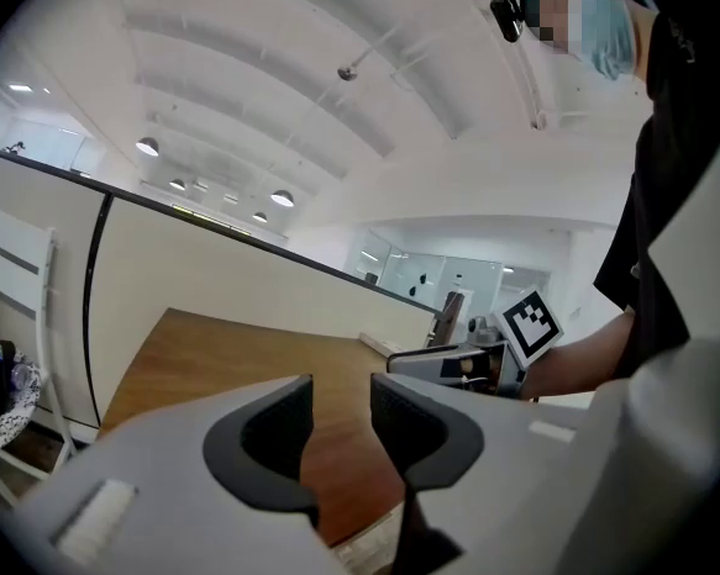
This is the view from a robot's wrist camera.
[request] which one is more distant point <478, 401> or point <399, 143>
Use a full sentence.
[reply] Of the pair point <478, 401> and point <399, 143>, the one farther out is point <399, 143>.
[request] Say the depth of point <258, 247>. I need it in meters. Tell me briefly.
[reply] The depth at point <258, 247> is 0.54 m.
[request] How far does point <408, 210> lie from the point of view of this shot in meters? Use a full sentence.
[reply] From where the picture was taken, point <408, 210> is about 2.78 m away.
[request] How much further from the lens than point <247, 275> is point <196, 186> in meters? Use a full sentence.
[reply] How much farther point <196, 186> is than point <247, 275> from the camera: 3.32 m.
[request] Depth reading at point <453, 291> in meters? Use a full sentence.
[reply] The estimated depth of point <453, 291> from the camera is 1.94 m.
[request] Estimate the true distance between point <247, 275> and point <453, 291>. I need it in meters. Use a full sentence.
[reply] The vector from point <247, 275> to point <453, 291> has a length of 1.97 m.
